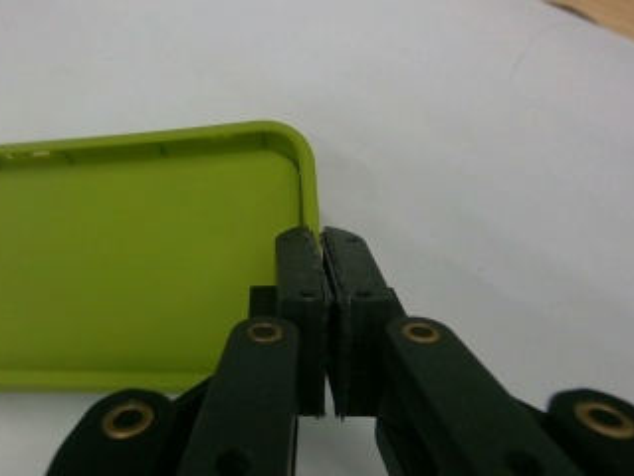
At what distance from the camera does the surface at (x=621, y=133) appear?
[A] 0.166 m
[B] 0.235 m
[A]
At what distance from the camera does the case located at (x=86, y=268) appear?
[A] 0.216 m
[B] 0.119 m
[B]
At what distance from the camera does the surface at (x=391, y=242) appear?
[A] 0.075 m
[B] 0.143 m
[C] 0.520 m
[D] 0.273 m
[B]
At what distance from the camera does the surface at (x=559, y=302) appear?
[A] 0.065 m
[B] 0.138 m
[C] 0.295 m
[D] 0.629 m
[B]
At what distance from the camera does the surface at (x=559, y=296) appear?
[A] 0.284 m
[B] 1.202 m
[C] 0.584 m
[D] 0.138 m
[D]
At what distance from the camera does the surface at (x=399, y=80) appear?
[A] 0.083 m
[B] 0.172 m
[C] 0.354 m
[B]
